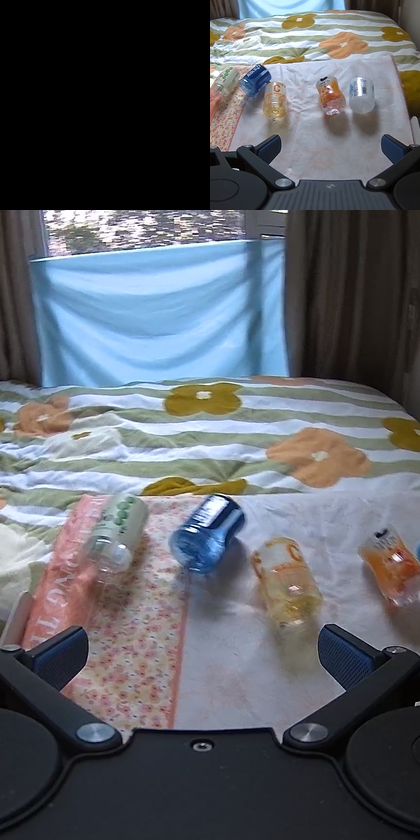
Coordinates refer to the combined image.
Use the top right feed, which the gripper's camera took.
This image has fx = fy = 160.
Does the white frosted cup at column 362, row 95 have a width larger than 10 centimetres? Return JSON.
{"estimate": false}
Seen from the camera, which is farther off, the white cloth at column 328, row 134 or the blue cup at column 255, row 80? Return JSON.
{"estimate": "blue cup"}
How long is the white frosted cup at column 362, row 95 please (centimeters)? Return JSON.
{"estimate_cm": 8.9}
